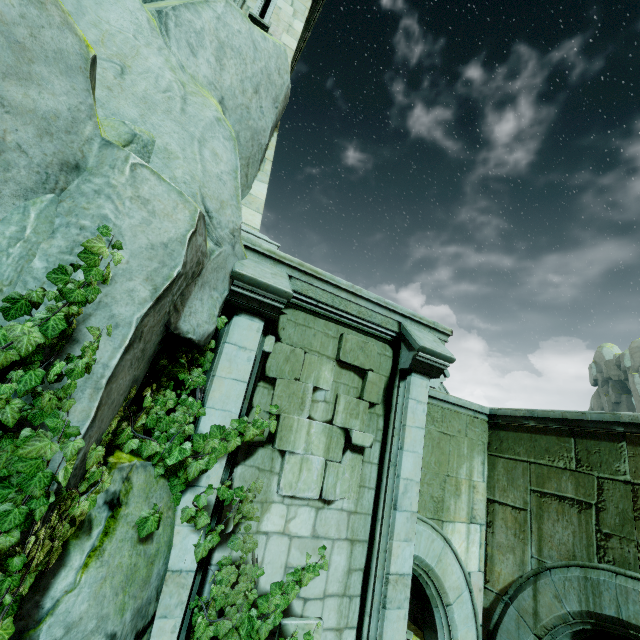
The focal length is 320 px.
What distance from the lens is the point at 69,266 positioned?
238cm

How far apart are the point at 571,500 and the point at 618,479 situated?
2.92 feet

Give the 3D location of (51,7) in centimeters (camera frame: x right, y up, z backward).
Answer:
(-206, 240, -246)

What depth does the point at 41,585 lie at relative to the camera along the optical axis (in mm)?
2387

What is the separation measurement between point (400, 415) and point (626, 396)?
5137 cm

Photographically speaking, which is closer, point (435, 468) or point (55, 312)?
point (55, 312)

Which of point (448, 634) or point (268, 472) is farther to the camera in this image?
point (448, 634)

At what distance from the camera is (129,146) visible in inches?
134

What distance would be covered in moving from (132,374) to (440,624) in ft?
24.2

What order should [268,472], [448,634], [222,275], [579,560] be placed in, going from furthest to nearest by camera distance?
1. [448,634]
2. [579,560]
3. [268,472]
4. [222,275]

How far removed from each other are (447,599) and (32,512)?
23.8ft

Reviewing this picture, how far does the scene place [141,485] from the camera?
11.1 feet

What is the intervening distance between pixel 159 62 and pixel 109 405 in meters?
4.31

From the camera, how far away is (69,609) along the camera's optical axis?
2473 mm

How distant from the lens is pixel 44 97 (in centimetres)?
248

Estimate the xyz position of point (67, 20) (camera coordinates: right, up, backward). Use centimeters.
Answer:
(-202, 240, -256)

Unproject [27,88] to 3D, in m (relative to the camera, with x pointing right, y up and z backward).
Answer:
(-2.18, 1.73, -2.38)

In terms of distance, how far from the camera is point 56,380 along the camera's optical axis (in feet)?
7.70

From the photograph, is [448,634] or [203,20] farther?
[448,634]

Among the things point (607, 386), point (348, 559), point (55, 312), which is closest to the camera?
point (55, 312)

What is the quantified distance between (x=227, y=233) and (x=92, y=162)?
5.81ft

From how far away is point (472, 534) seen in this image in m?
6.89

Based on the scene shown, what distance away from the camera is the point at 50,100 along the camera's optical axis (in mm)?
2516
